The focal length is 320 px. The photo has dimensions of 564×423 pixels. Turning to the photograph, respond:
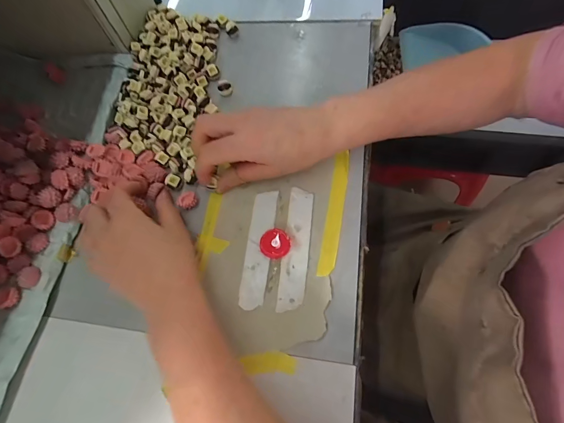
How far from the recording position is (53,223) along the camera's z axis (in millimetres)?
325

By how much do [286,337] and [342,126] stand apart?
191 millimetres

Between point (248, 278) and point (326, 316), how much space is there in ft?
0.252

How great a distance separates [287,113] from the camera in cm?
29.1

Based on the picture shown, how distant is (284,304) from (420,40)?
0.744m

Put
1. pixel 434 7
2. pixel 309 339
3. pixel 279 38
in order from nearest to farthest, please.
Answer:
pixel 309 339
pixel 279 38
pixel 434 7

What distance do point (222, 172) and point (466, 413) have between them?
0.905 ft

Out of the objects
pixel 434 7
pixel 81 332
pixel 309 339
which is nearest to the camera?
pixel 309 339

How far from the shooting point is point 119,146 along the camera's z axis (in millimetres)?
366

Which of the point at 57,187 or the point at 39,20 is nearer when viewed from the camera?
the point at 57,187

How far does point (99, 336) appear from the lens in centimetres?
29.5

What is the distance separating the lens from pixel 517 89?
296 mm

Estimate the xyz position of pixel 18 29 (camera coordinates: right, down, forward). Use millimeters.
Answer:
(-377, -260, 461)

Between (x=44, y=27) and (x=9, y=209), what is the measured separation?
31.9cm

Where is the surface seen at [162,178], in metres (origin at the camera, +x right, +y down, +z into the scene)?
(-0.127, -0.035, 0.341)

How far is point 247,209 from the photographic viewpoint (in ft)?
1.058

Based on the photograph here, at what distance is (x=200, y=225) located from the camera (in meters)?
0.332

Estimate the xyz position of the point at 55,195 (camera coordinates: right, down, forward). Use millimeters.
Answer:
(-225, -16, 320)

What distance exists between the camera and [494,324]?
0.212 meters

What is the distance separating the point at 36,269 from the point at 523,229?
0.422m

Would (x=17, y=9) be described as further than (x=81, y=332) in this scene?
Yes

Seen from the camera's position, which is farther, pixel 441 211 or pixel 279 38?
pixel 441 211

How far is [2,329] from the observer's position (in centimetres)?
28.9
